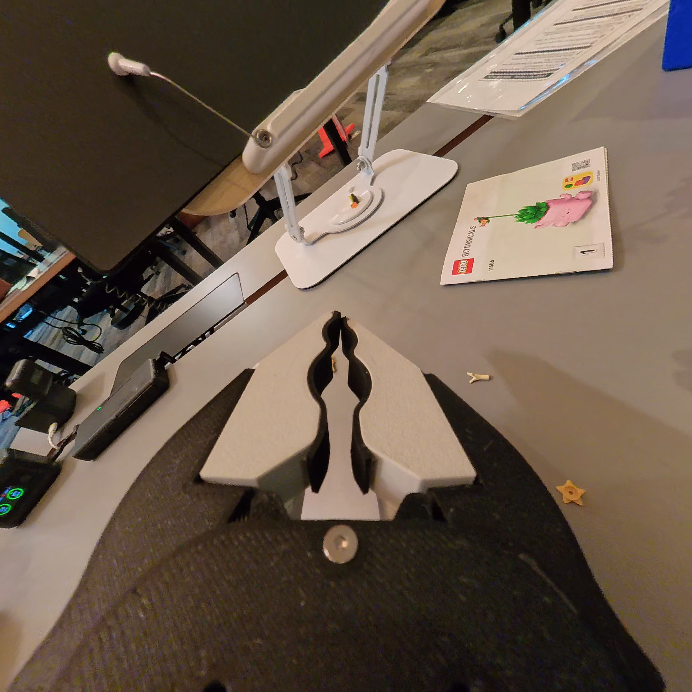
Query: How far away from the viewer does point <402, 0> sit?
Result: 21.4 centimeters from the camera.
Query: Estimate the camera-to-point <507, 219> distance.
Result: 23.6 centimeters, roughly.
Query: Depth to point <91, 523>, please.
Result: Approximately 28.7 centimeters.
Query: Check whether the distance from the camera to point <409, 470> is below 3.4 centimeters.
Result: no
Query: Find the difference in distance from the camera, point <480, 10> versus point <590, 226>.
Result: It's 256.4 centimeters deeper.
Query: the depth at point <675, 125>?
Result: I'd estimate 21.1 centimeters.
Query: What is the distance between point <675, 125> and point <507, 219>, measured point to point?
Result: I'd say 12.5 centimeters.
